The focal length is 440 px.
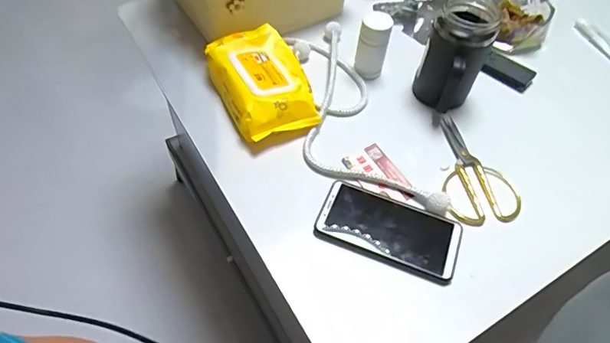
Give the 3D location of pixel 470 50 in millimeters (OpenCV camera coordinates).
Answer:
(205, -151, 539)

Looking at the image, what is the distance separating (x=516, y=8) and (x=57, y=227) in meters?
2.032

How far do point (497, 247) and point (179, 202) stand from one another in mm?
903

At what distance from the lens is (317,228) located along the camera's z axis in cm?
48.4

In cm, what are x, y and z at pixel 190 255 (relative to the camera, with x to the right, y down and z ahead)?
(-33.1, 24.2, 125.6)

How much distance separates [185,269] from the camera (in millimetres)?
1305

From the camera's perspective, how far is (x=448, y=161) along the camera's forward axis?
55.5cm

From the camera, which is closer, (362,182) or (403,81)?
(362,182)

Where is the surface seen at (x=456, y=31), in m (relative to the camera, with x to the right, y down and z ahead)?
(0.194, -0.180, 0.557)

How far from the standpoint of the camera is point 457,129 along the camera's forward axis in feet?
1.891

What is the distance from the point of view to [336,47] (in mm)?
665

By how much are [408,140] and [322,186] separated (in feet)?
0.638

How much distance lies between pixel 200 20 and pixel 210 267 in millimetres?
723

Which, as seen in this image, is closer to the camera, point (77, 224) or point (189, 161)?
point (189, 161)

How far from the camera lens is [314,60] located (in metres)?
0.660

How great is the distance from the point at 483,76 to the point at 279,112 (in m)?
0.315

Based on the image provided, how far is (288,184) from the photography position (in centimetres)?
52.8

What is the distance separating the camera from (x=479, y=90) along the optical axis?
2.053ft

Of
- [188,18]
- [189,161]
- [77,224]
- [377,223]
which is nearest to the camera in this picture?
[377,223]

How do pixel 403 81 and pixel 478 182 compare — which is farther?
pixel 403 81

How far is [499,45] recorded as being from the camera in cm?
66.7

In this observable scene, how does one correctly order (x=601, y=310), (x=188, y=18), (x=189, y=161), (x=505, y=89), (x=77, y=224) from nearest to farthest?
(x=601, y=310)
(x=505, y=89)
(x=188, y=18)
(x=189, y=161)
(x=77, y=224)

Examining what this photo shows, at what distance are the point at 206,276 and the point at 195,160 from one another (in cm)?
40.3
